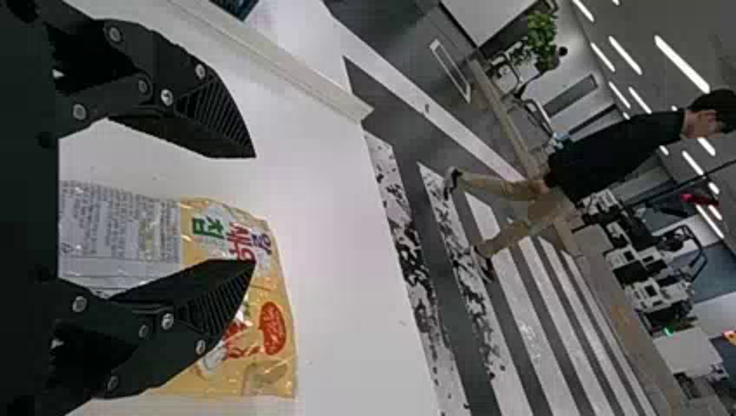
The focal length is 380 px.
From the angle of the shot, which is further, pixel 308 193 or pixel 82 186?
pixel 308 193

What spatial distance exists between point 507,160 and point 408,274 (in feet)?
14.388

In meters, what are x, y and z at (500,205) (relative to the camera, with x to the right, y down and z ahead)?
(1.424, -0.011, 4.233)

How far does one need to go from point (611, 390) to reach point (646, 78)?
7.205 metres

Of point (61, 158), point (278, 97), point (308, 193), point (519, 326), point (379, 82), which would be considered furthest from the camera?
point (379, 82)

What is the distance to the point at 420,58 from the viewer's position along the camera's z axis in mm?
5130

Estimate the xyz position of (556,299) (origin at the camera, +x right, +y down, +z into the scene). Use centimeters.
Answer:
(194.2, 98.9, 399.6)

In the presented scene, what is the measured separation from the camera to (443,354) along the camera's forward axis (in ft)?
6.386

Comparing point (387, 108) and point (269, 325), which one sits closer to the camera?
point (269, 325)

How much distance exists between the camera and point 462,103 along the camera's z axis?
18.498 ft

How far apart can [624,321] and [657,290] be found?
2140 mm

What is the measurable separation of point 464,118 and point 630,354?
13.437 ft

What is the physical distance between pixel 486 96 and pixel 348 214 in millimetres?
7693

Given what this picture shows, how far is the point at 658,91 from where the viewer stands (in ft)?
25.616

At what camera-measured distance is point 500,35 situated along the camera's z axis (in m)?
10.880

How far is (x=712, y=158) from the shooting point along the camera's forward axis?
282.54 inches

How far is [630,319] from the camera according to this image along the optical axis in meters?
6.269

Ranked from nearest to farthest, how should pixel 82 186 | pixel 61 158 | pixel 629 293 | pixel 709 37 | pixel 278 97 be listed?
pixel 82 186 < pixel 61 158 < pixel 278 97 < pixel 709 37 < pixel 629 293

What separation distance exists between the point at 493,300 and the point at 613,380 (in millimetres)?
2458

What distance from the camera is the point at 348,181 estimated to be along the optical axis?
0.642m

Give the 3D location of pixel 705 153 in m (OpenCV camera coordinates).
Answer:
(6.596, -1.057, 7.434)

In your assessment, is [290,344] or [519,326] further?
[519,326]

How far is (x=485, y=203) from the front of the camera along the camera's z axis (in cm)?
383.1
